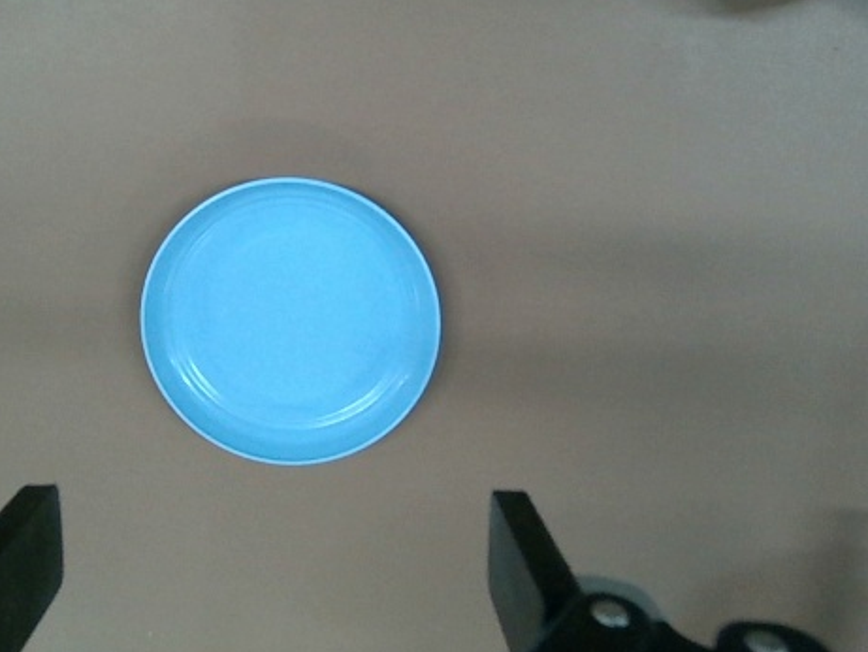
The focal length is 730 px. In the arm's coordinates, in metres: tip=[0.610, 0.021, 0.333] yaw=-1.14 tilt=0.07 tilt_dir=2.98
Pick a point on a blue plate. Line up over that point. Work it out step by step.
Blue plate: at (290, 300)
Going straight down, the gripper lands at: (329, 245)
Error right in the image: about -0.027 m
Error up in the image: about -0.038 m
Image right, in the arm's axes = (cos(yaw), sin(yaw)) = (cos(-1.14), sin(-1.14)) = (0.418, -0.909)
Image up, in the arm's axes = (-sin(yaw), cos(yaw)) = (0.909, 0.418)
Move = error right * image right + error up * image up = -0.027 * (0.418, -0.909) + (-0.038) * (0.909, 0.418) = (-0.046, 0.009) m
Goal = tip + move = (0.610, 0.021) + (-0.046, 0.009) = (0.564, 0.030) m
Distance to move = sqrt((-0.046)^2 + 0.009^2) = 0.047 m
Lined up already (within 0.02 m)? 0.047 >= 0.02, so no
